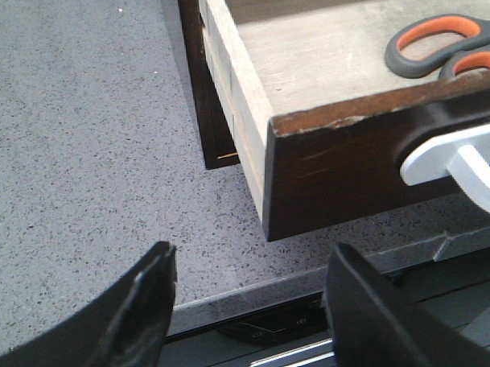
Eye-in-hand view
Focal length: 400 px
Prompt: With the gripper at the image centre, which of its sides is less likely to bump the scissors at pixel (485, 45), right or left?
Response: Left.

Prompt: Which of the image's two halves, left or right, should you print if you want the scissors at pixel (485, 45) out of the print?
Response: Left.

